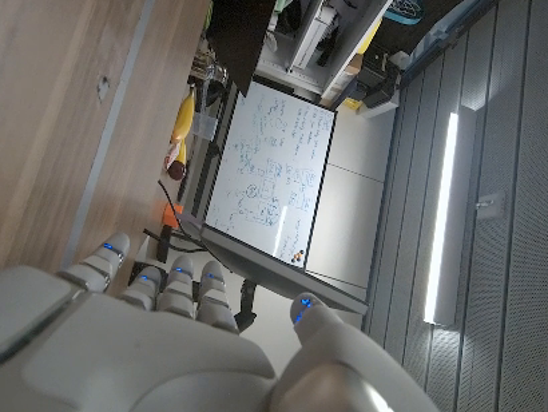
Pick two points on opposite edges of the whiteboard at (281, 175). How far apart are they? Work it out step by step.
Real size ≈ 72.4 cm
Edges: (222, 160), (320, 185)
Size in pixels = sqrt((320 - 222)^2 + (185 - 160)^2) = 101 px
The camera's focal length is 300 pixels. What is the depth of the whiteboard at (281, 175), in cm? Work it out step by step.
Distance from the camera = focal length * real size / size in pixels = 300 * 72.4 / 101 = 215.0 cm
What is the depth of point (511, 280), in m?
1.348
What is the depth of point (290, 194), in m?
2.097
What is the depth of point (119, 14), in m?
0.205
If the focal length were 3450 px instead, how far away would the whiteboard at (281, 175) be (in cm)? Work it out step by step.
Distance from the camera = focal length * real size / size in pixels = 3450 * 72.4 / 101 = 2473.1 cm
